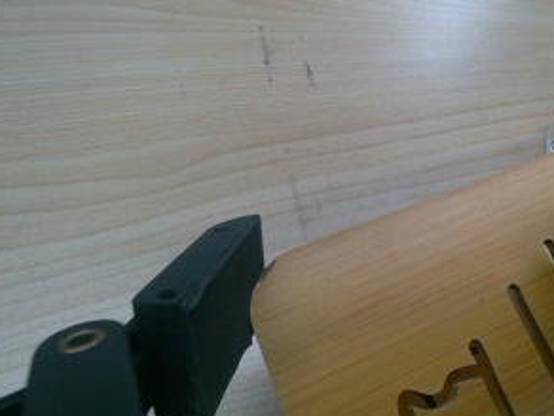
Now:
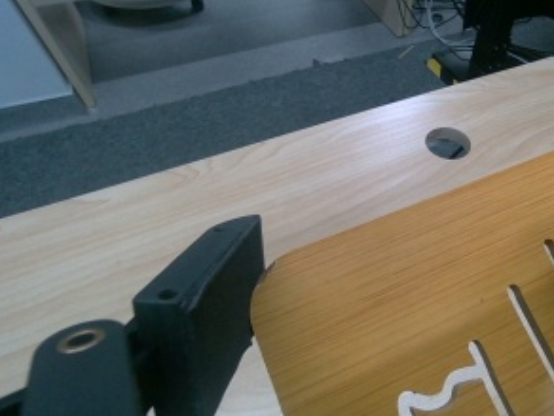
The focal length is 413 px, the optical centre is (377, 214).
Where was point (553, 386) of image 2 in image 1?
moved
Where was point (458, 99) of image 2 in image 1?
out of view
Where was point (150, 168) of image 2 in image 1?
out of view
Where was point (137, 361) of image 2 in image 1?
on the gripper
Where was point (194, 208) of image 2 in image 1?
out of view
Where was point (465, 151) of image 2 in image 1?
out of view
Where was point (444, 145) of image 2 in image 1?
out of view
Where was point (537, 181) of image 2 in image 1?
moved
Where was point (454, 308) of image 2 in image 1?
moved
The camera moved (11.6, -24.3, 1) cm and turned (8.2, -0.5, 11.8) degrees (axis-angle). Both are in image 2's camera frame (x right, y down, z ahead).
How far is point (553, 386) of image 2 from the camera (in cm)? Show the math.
Match in image 1: it moved, so can't triangulate
Estimated depth ≈ 8.3 cm
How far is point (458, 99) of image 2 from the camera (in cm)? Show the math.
Match in image 1: out of view, so can't triangulate
Estimated depth ≈ 49.4 cm
